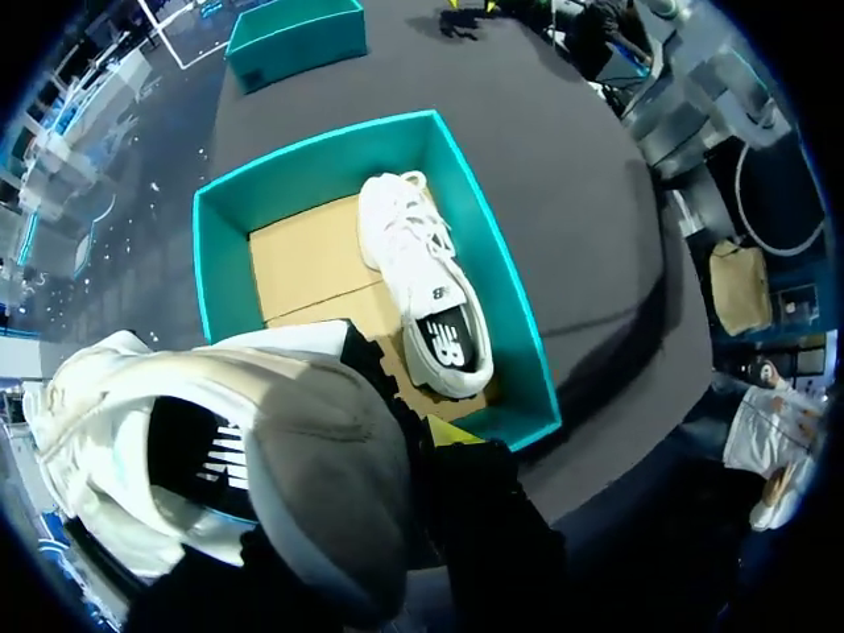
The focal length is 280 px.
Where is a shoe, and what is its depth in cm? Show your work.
Position in the image: (402, 234)
Endpoints: (393, 298), (460, 271)
Size in the image = √((460 − 393)² + (298 − 271)²) = 72 px
True size ≈ 7.3 cm
Depth = focal length × true size ÷ size in the image = 280 × 7.3 ÷ 72 = 28.4 cm
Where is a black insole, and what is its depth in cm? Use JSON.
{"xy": [443, 330], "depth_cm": 31.6}
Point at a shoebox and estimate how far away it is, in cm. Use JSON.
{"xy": [277, 256], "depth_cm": 36.5}
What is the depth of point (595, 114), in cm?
44.5
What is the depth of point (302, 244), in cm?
37.0
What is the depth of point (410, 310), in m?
0.263
